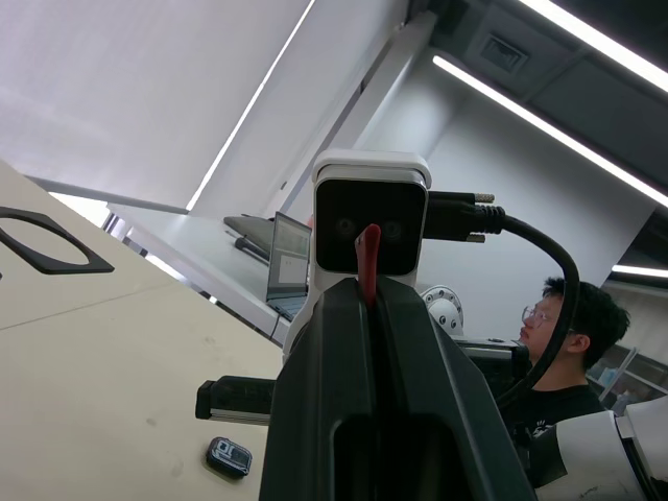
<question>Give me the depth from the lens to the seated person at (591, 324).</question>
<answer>90.6 centimeters</answer>
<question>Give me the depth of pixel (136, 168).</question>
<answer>121.8 centimeters</answer>
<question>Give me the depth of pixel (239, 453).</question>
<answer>35.2 centimeters</answer>
